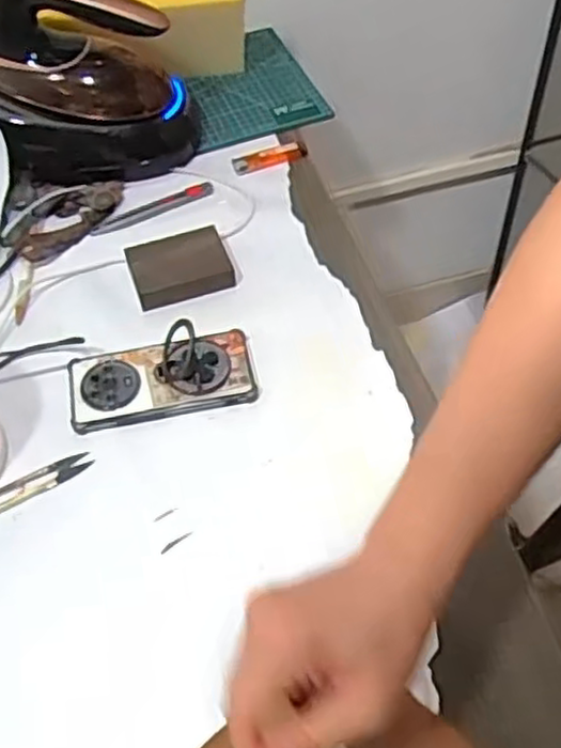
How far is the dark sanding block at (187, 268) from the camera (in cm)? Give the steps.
Edge pixels: (132, 281), (228, 254)
Real size: about 10.7 cm
Size in pixels = sqrt((228 - 132)^2 + (281 - 254)^2) = 100 px
Focal length: about 760 px
Depth = focal length * real size / size in pixels = 760 * 10.7 / 100 = 81.3 cm
